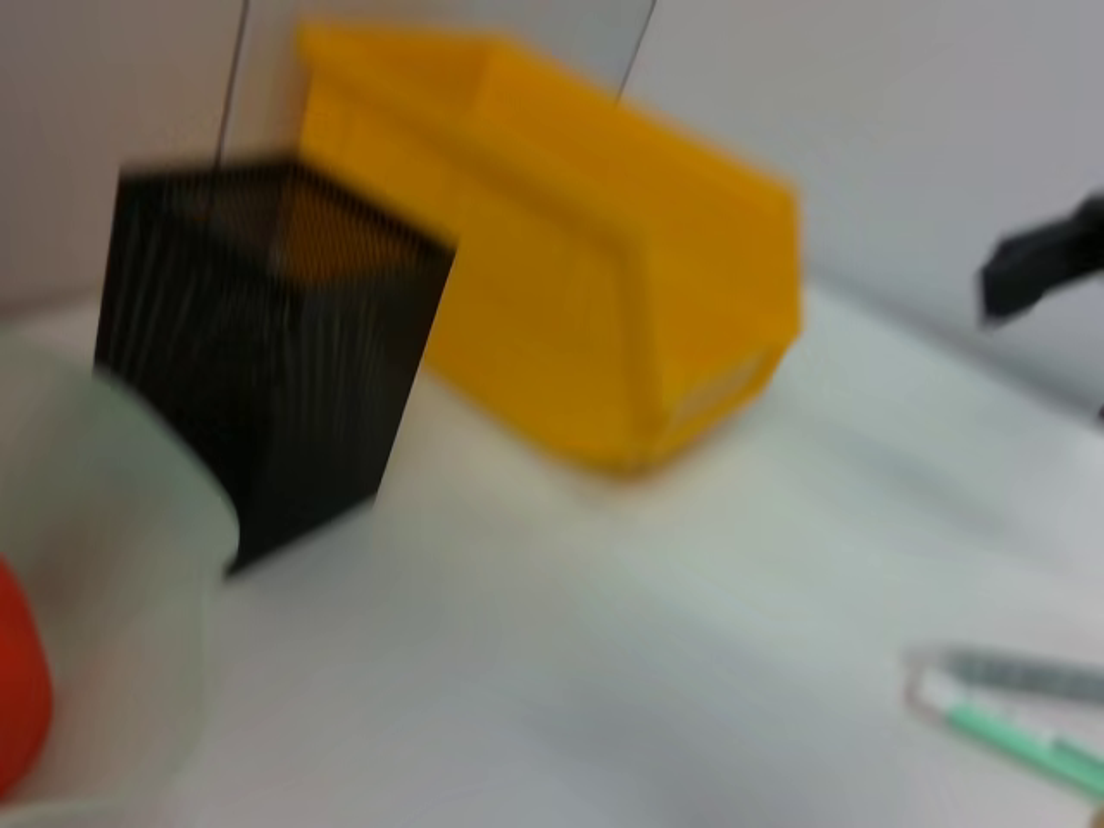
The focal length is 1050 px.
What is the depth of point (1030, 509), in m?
0.522
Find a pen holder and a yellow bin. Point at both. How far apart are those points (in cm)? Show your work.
Pen holder: pixel (269, 301), depth ≈ 27.4 cm
Yellow bin: pixel (623, 301), depth ≈ 38.9 cm
Difference across the image ≈ 10.2 cm
Depth difference = 38.9 - 27.4 = 11.5 cm
Distance = √(difference across the image² + depth difference²) = √(10.2² + 11.5²) = 15.4 cm
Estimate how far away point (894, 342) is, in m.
0.633
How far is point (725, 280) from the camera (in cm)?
50.4
